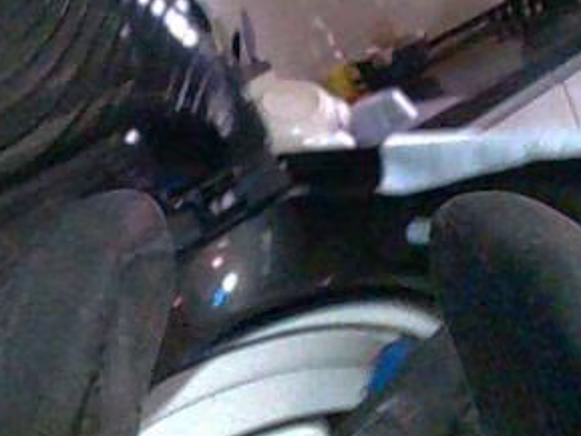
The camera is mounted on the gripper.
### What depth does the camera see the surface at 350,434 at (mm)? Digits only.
292

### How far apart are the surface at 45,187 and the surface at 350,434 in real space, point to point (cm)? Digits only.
33.0

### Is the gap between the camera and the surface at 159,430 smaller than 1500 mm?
yes

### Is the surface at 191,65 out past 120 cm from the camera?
no

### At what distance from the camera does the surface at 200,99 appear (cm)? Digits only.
60.0

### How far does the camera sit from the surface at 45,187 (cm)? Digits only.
54.7

